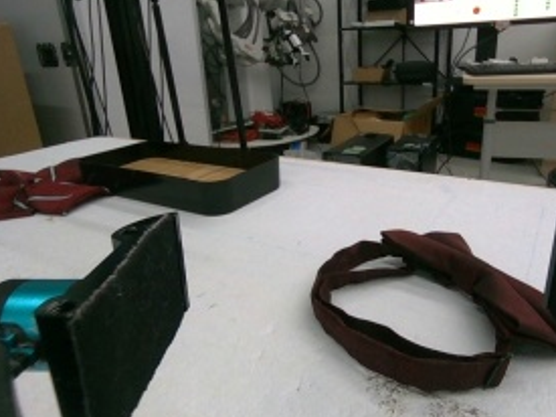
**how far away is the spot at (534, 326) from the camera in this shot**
17.1 cm

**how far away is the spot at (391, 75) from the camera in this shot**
296.8 cm

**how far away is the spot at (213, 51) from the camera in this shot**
265.0 cm

